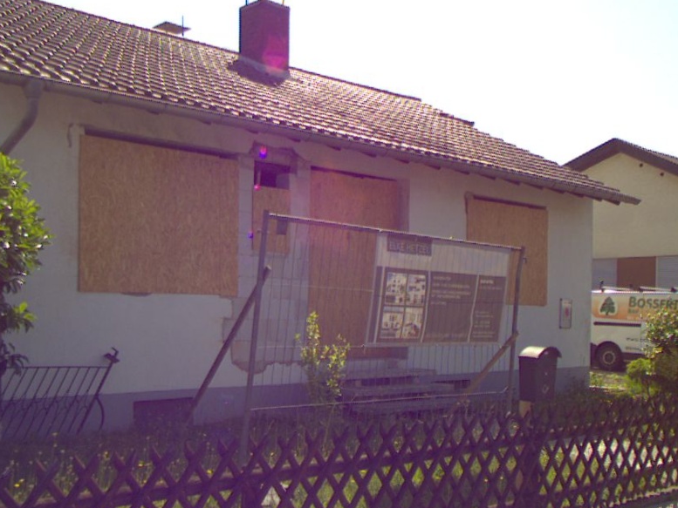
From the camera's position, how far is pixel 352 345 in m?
7.30

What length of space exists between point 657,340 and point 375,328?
523 cm

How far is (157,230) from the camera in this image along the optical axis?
371 inches

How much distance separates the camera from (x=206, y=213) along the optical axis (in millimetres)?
9929

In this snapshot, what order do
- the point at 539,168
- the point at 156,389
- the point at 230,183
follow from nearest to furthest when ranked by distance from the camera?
the point at 156,389 → the point at 230,183 → the point at 539,168

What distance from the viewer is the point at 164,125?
9.53 meters

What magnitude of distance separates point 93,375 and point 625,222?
2235 cm

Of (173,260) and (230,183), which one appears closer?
(173,260)

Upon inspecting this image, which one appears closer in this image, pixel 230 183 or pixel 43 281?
pixel 43 281

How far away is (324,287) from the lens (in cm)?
1167

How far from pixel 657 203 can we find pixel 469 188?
15.5 meters

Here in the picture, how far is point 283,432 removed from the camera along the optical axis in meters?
8.35

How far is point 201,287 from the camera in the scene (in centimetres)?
981

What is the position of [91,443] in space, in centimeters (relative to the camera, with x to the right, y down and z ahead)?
(-218, 160, 736)

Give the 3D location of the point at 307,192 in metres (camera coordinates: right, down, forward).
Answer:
(-0.42, -0.76, 11.11)

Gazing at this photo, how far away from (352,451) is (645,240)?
72.0ft

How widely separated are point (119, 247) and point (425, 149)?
4.42 meters

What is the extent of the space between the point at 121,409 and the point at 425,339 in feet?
11.3

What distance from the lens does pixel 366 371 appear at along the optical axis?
11.0 m

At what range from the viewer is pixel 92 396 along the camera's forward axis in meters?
8.65

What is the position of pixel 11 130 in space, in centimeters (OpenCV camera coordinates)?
(-305, -112, 786)

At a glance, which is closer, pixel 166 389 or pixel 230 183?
pixel 166 389

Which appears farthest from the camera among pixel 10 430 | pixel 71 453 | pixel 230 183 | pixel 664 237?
pixel 664 237
